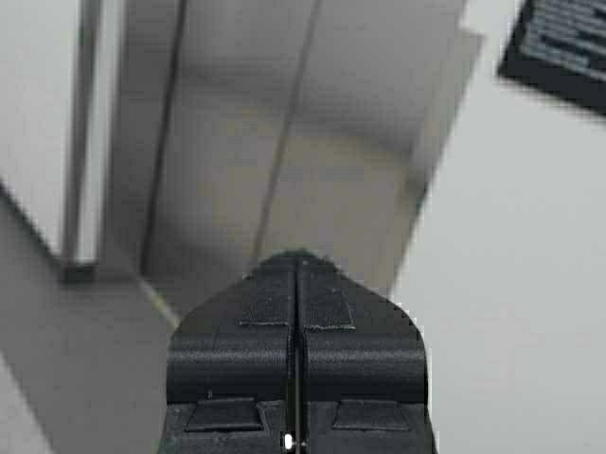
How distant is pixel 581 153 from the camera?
745mm

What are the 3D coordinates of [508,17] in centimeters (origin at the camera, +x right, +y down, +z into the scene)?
(26.2, -28.9, 78.9)

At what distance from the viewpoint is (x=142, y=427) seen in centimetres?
160.8

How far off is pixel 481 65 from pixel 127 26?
3.893ft

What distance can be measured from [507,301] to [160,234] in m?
1.395

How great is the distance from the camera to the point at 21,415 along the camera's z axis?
1552 mm

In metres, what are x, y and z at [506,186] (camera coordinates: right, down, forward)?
(0.270, -0.077, 0.823)

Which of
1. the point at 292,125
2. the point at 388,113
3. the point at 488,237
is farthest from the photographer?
the point at 292,125

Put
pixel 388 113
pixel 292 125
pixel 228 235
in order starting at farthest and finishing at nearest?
pixel 228 235 > pixel 292 125 > pixel 388 113

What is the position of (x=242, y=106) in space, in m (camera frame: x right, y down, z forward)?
(-0.153, -0.363, 1.630)

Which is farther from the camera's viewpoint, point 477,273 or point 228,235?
point 228,235

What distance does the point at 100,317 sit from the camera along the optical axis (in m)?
1.950

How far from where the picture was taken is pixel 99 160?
1.889 m

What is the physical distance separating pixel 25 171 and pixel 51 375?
82.0 centimetres

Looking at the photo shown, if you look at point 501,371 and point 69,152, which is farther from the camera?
point 69,152

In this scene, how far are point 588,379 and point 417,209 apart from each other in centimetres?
32.6

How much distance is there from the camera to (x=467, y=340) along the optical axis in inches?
35.48

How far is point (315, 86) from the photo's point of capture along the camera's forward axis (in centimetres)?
142.4

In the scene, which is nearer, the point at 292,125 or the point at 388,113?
the point at 388,113

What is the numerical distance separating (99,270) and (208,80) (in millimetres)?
752

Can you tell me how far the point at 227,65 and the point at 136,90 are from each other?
1.056ft

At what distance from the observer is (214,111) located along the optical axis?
1.723 metres

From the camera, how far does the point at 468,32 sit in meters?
0.827
